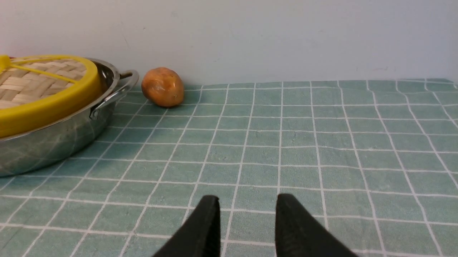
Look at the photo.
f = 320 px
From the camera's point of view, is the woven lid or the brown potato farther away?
the brown potato
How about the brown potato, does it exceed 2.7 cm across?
yes
